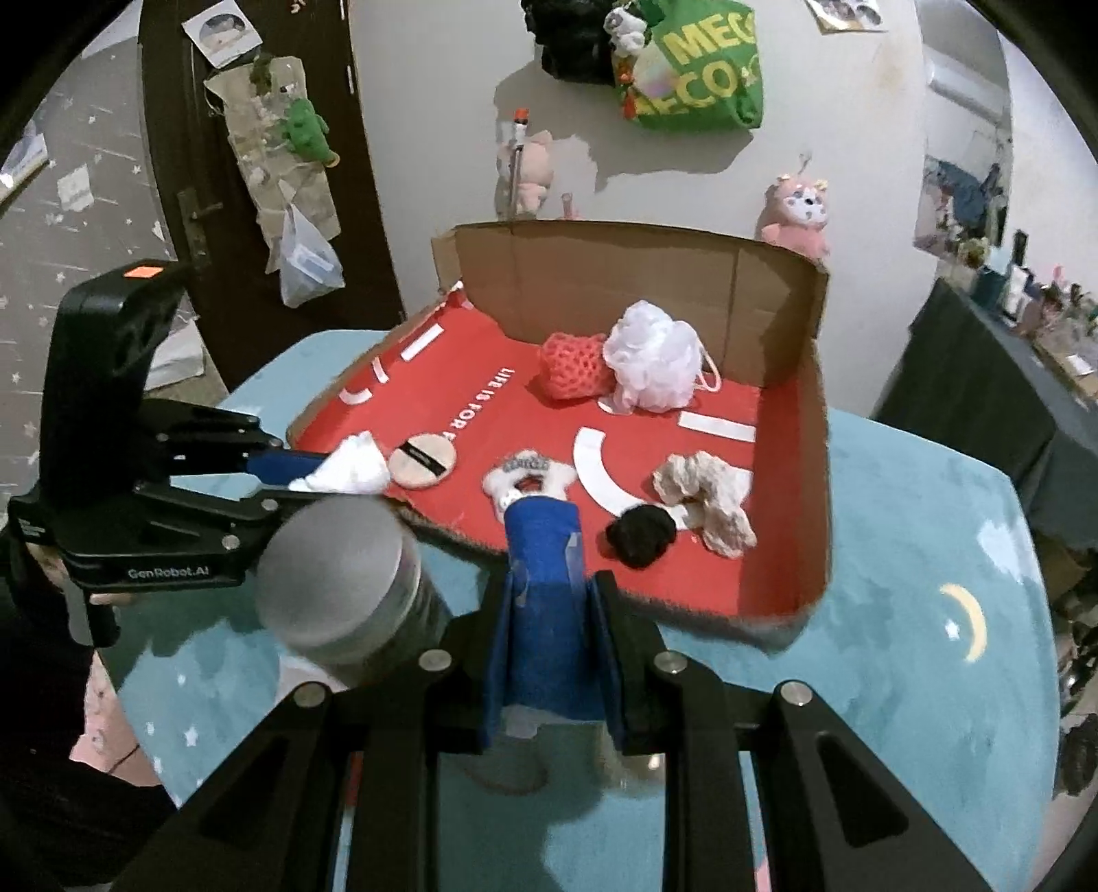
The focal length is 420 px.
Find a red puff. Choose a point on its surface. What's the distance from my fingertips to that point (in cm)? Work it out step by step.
Where the fingertips would meet: pixel (553, 592), depth: about 12.9 cm
Red puff: pixel (574, 366), depth: about 31.7 cm
Forward = object depth - fingertip depth = 31.7 - 12.9 = 18.8 cm
Right of the fingertips: about 1.7 cm
Down from the fingertips: about -12.1 cm
Straight-line distance = sqrt(forward^2 + right^2 + down^2) = sqrt(18.8^2 + 1.7^2 + (-12.1)^2) = 22.4 cm
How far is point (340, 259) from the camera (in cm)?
119.9
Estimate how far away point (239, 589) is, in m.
0.248
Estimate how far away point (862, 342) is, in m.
0.900
